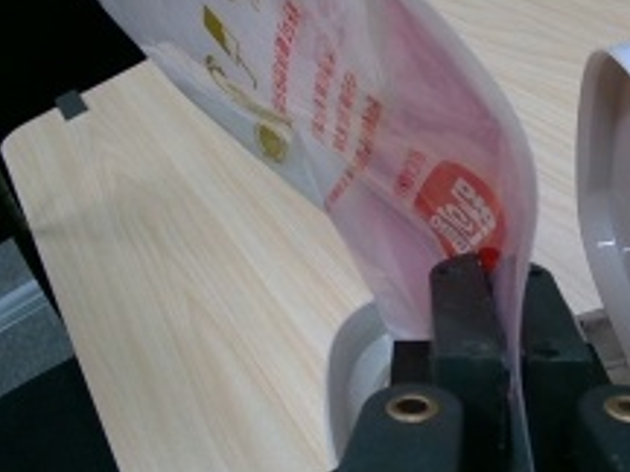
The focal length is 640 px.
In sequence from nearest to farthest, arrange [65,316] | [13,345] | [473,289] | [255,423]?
[473,289], [255,423], [65,316], [13,345]

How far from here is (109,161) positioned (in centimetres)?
51.5

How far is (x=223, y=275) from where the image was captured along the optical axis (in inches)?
15.21

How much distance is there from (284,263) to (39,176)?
0.840 feet

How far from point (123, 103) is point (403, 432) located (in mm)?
549

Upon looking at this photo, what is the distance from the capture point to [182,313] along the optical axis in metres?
0.377

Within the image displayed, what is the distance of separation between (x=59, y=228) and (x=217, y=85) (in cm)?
33.7

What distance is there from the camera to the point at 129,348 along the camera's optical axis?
0.372 metres

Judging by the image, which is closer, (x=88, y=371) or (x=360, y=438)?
(x=360, y=438)

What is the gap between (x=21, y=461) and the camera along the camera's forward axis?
1.412 feet

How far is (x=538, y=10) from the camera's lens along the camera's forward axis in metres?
0.472

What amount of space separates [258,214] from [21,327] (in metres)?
1.123

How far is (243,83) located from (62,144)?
1.403 ft

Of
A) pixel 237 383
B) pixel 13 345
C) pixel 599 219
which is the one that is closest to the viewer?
pixel 599 219

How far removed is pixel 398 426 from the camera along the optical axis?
0.067 meters

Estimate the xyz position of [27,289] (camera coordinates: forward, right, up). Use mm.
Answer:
(1440, -586, -115)

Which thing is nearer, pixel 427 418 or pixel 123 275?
pixel 427 418

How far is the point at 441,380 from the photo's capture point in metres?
0.078

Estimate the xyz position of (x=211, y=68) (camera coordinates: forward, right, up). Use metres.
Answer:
(0.173, -0.026, 0.043)

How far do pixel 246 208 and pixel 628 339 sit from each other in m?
0.296

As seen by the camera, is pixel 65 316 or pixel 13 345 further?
pixel 13 345

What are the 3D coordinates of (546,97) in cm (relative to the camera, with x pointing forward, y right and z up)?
(39.8, 15.1, 9.1)

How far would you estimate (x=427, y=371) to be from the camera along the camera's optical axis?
9.0 cm
